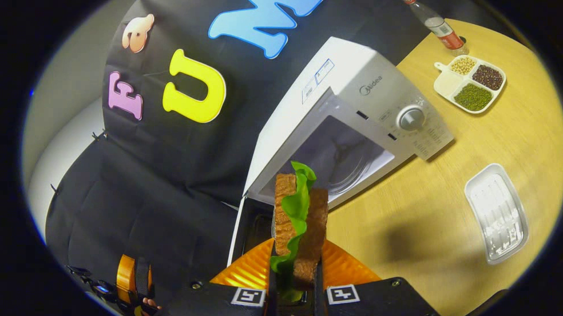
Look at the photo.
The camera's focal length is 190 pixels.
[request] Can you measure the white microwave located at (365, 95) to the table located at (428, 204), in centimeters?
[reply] My estimate is 24.3 centimeters.
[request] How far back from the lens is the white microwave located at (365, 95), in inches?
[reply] 7.6 inches, roughly.
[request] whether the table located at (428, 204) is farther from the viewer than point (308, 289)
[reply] Yes
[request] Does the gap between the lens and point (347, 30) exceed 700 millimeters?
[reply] No
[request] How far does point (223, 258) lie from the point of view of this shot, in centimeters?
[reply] Around 97.0 centimeters.
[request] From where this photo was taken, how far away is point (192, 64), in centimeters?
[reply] Close to 53.5 centimeters.
